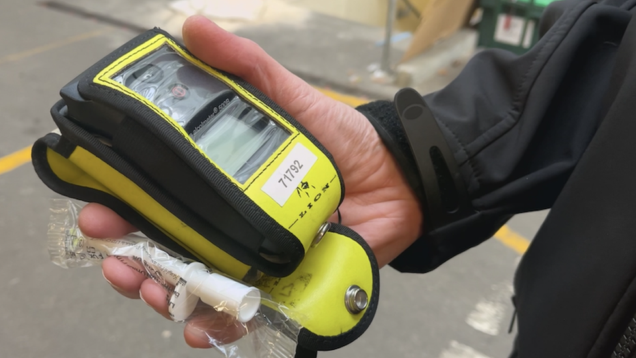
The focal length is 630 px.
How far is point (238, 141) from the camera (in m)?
0.310
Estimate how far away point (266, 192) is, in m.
0.295
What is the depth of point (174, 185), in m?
0.298
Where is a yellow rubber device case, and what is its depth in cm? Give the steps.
Position in the image: (209, 180)
Edge pixels: (76, 78), (376, 300)
Span in the image = √((376 − 76)² + (300 − 78)²) = 373 px
True span ≈ 18.0 cm
Distance from the camera = focal length × true span / span in the image = 630 × 18.0 / 373 = 30.4 cm
